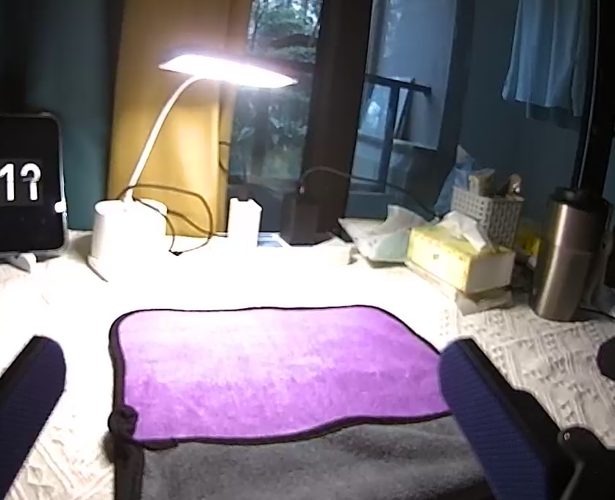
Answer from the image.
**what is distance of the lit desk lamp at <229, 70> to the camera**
~39.8cm.

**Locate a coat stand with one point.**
Not in frame.

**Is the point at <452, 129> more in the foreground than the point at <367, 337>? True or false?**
False.

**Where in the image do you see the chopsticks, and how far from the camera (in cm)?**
Not in frame.

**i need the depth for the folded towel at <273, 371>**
~36.7cm.

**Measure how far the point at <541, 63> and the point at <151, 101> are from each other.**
~191.6cm.

